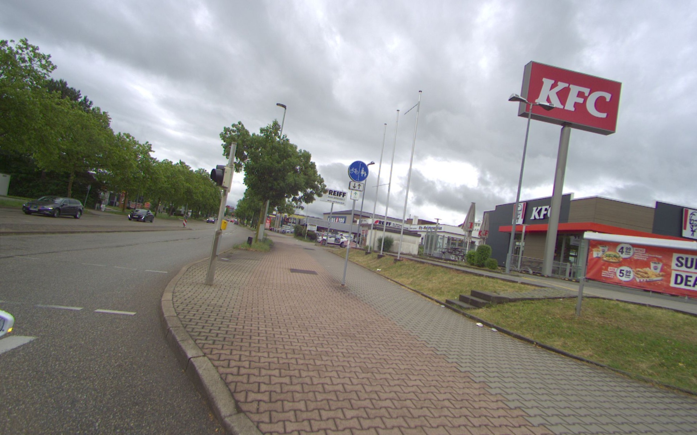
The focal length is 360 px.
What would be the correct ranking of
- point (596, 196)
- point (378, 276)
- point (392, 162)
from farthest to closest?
1. point (596, 196)
2. point (392, 162)
3. point (378, 276)

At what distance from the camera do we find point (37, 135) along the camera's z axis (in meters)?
30.0

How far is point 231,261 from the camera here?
12.7 meters

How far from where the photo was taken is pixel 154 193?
6676cm

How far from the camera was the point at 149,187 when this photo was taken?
220 feet

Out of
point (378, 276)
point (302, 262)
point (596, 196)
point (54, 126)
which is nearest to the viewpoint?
point (378, 276)

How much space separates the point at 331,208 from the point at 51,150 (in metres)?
25.7

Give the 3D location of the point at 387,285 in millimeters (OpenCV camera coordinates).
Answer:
(1241, 1841, 11841)

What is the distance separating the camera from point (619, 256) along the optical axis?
696 cm

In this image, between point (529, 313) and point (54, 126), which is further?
point (54, 126)

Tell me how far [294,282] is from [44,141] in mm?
33170

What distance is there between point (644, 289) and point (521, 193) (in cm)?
951

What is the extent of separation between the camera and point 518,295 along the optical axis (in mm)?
8662

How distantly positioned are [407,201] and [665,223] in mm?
18141

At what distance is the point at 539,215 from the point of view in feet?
90.4

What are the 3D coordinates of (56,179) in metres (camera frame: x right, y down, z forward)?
(-44.27, -6.90, 54.06)

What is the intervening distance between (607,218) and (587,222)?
108 cm

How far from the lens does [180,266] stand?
34.4 ft

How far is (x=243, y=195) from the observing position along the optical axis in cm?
5332

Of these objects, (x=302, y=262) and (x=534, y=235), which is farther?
(x=534, y=235)

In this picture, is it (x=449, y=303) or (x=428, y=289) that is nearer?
(x=449, y=303)

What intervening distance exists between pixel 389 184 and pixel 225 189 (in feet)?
45.8

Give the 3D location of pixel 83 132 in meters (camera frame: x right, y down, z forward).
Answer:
(-27.93, -9.61, 37.51)
